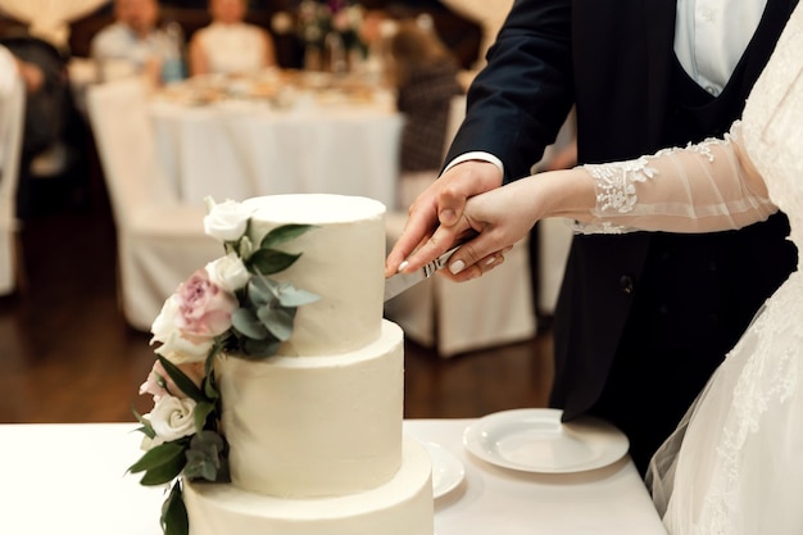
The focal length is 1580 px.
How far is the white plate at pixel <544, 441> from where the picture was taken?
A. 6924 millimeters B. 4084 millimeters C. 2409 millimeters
C
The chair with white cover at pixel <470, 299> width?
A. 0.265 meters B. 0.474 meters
B
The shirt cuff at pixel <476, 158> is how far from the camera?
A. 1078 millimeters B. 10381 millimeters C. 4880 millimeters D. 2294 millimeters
D
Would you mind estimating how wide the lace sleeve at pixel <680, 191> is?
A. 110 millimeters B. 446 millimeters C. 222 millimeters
A
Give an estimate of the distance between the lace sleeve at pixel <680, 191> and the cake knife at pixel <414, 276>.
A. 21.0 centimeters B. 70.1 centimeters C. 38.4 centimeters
C
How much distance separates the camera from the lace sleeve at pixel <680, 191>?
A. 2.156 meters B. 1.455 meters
A
